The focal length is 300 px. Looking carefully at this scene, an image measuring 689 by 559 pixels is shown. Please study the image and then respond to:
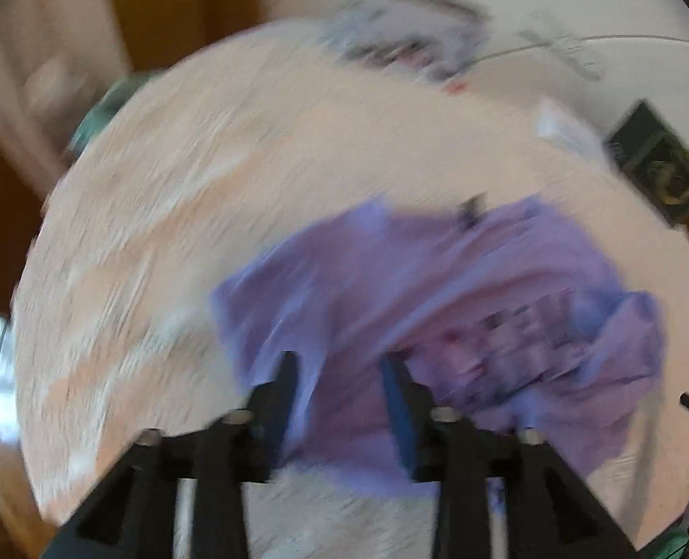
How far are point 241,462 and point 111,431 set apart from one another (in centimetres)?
21.4

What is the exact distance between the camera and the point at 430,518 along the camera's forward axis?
173 mm

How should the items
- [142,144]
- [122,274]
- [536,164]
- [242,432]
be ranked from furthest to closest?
[536,164], [142,144], [122,274], [242,432]

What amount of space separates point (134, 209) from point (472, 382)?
1.132 ft

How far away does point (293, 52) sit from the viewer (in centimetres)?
38.8

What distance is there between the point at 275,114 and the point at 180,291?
23.1 cm

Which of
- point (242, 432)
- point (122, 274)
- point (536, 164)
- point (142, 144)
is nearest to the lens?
point (242, 432)

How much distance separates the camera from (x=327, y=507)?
172 mm

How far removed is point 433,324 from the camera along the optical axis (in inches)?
8.04

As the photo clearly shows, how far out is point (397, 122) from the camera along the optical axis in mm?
327

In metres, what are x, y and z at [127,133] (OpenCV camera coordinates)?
(-0.293, -0.201, 0.292)

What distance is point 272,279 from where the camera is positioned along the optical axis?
0.736ft

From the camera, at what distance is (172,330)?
210mm

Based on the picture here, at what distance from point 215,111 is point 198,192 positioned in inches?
5.43

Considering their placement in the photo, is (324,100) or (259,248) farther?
(324,100)

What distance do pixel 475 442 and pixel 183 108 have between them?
44.6 centimetres

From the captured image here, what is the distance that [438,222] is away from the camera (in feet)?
0.849

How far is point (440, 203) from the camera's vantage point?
0.283 metres

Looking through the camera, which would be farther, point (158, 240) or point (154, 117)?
point (154, 117)

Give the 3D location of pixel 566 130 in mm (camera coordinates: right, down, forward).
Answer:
(406, -274, 383)

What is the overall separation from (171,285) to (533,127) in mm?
552

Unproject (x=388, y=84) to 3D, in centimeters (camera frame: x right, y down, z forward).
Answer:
(6.4, -27.9, 36.2)

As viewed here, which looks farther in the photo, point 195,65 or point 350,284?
point 195,65
